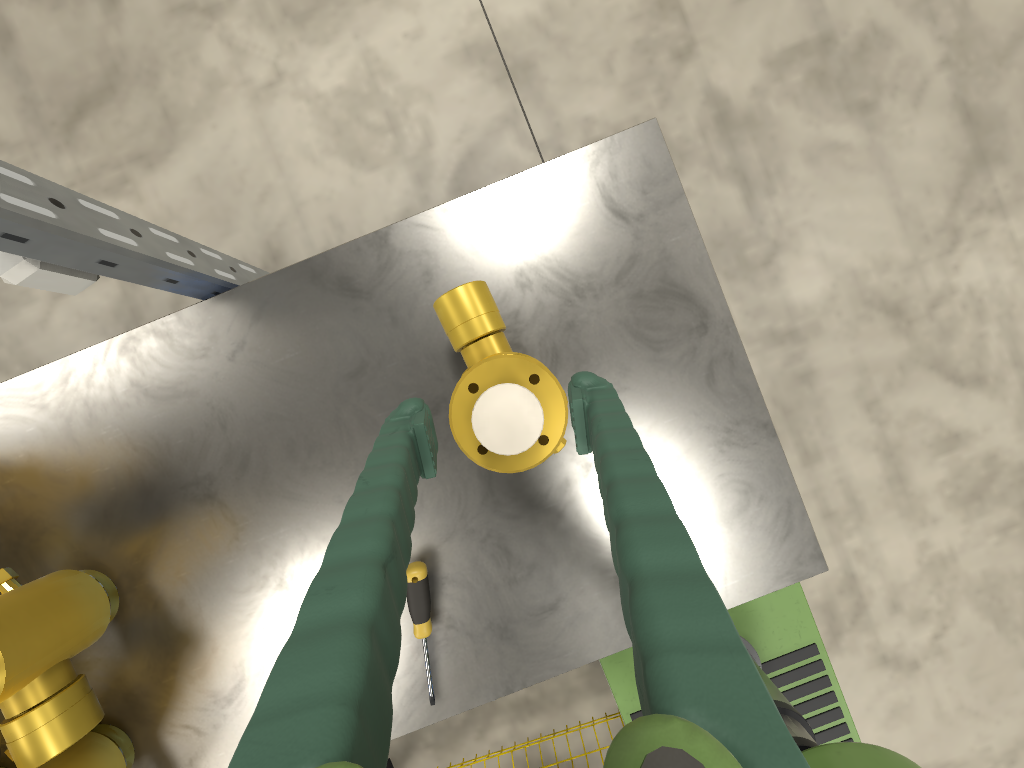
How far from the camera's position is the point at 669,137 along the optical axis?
4.477 feet

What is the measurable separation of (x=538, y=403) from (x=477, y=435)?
0.050m

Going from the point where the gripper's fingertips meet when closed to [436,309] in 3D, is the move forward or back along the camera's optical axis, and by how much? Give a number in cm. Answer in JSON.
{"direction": "forward", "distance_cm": 19.8}

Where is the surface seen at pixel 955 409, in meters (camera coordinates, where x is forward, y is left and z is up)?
(1.388, -1.674, -0.096)

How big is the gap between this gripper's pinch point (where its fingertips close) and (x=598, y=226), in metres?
0.401

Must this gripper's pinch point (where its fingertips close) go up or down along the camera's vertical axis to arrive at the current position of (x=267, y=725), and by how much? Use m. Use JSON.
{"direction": "down", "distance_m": 0.036}

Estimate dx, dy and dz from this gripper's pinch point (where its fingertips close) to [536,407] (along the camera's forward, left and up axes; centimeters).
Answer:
(3.6, -2.4, 0.4)

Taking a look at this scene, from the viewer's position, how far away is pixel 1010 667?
1413 millimetres

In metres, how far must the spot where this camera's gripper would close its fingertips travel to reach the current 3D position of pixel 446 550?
0.385

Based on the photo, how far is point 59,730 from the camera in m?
0.441

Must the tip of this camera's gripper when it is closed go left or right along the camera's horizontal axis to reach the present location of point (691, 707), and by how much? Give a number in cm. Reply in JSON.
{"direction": "right", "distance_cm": 3.3}

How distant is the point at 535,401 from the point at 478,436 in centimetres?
4.9

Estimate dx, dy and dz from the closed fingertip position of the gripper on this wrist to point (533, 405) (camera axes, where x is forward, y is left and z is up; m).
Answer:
(0.036, -0.022, 0.005)

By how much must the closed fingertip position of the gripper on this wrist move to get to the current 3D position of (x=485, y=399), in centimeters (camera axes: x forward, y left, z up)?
(3.6, 1.3, 1.0)

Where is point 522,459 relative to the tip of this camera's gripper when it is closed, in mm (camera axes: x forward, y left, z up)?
(71, -15, -41)

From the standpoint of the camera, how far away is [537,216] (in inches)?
20.57

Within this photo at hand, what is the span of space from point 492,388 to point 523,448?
0.162 feet

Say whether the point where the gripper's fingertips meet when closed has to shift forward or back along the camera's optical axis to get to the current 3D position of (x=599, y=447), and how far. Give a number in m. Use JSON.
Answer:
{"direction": "back", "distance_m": 0.088}

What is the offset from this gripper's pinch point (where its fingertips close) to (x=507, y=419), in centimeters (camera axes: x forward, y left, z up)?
(3.6, -0.3, -0.5)

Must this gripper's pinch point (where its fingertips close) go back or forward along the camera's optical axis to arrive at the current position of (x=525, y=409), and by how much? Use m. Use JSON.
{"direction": "forward", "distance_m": 0.036}
